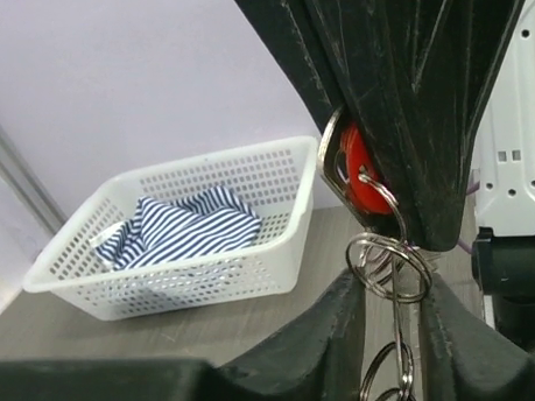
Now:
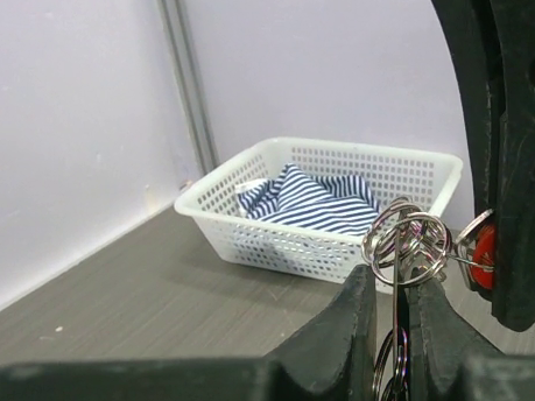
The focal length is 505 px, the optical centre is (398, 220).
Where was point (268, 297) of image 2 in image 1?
[165, 342]
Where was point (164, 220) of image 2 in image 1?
[22, 305]
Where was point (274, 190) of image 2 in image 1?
[135, 230]
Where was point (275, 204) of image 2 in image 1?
[141, 244]
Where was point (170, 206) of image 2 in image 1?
[22, 287]
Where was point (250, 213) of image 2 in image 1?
[116, 263]
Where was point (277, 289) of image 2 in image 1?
[173, 330]
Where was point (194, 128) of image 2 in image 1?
[22, 193]
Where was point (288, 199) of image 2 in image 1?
[153, 234]
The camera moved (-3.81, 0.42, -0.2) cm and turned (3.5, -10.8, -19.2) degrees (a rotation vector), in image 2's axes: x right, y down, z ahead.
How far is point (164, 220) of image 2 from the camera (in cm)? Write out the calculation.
In image 1: (22, 305)
Lens distortion: small
Corrected for the turn = (22, 305) rotated by (-3.5, 10.8, 19.2) degrees = (140, 225)
Parallax in x = 140 - 164 = -24 px
Pixels from centre = 140 - 398 = -258 px
Depth = (focal length · move right - pixels from centre · move ahead) / parallax = (505 · (-3.81) - (-258) · (-0.2)) / (-24) = (-1924.05 - 51.6) / (-24) = -1975.65 / (-24) = 82.3 cm
